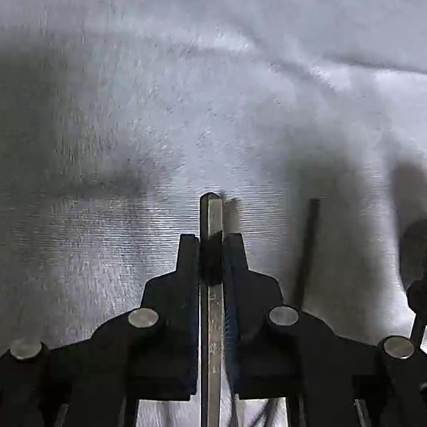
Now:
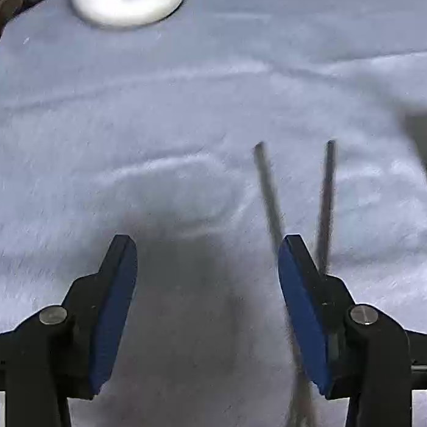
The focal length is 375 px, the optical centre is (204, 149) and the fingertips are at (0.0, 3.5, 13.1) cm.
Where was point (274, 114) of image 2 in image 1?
[249, 138]
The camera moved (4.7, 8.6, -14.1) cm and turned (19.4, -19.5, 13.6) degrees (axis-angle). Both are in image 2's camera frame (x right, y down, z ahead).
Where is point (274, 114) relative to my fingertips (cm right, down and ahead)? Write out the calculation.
Same point in image 1: (249, 138)
Lens distortion: small
Without the rotation = (249, 138) rotated by (-19.4, 19.5, -13.6) degrees = (407, 246)
Disparity in x = 407 - 274 = 133 px
Pixels from centre = 407 - 204 = 203 px
Depth = (focal length * move right - pixels from centre * move ahead) / disparity = (375 * 4.7 - 203 * (-14.1)) / 133 = (1762.5 - (-2862.3)) / 133 = 4624.8 / 133 = 34.8 cm
Right of the camera = (x - centre x) * depth / focal length = (274 - 204) * 34.8 / 375 = 6.5 cm
Down from the camera = (y - centre y) * depth / focal length = (114 - 149) * 34.8 / 375 = -3.2 cm
From the fingertips = (right, down, depth) - fingertips = (6.5, -3.2, 34.8) - (0.0, 3.5, 13.1) = (6.5, -6.7, 21.7) cm
Is that point where the fingertips would close? no
